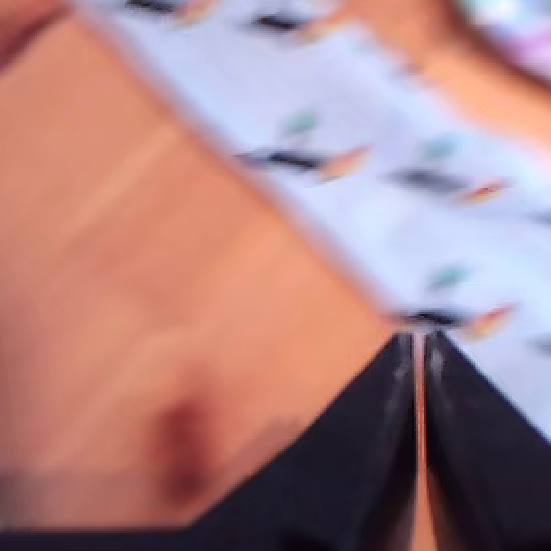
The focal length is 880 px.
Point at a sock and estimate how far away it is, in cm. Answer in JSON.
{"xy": [461, 230], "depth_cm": 25.0}
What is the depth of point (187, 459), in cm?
25.2
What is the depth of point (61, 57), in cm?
27.4
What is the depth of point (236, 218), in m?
0.265
